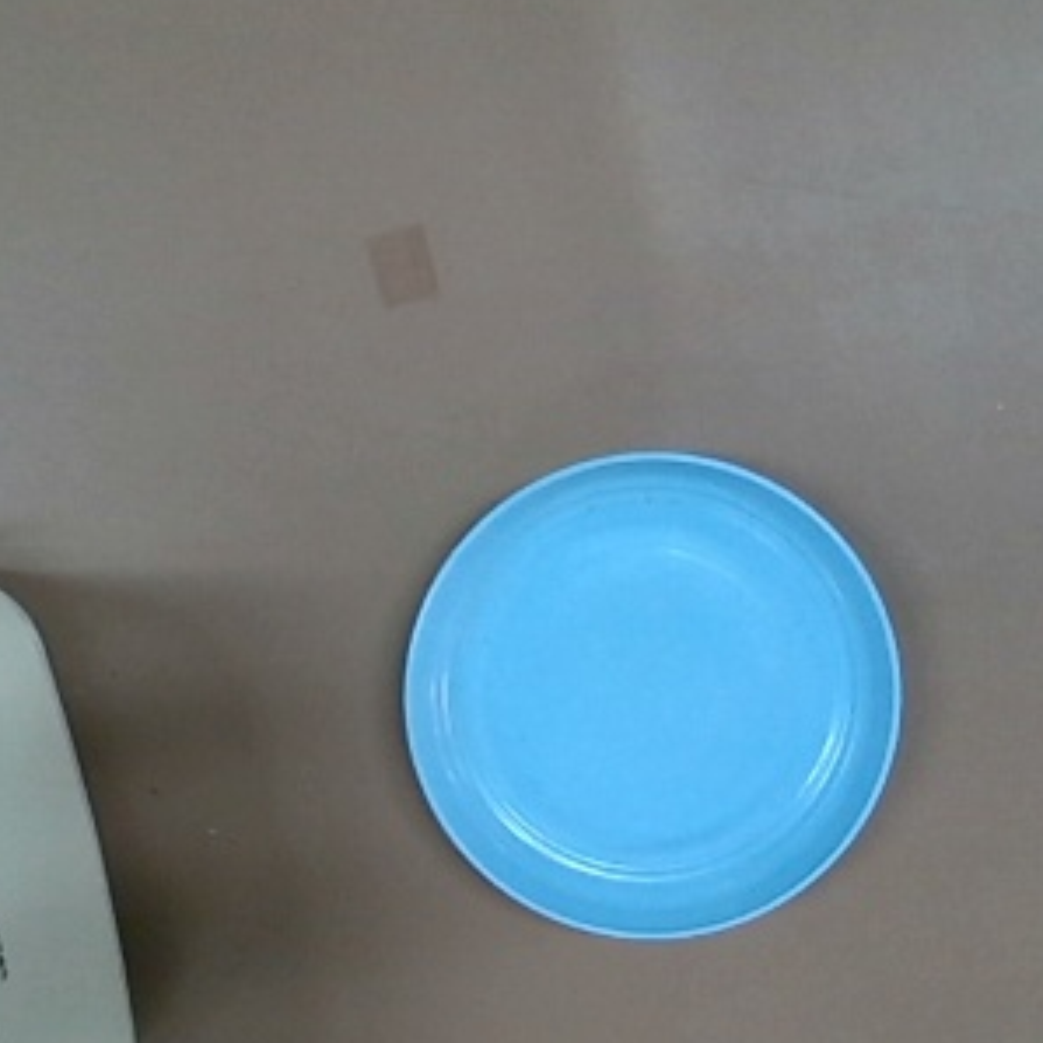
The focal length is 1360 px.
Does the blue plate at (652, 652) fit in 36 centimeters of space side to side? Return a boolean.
True
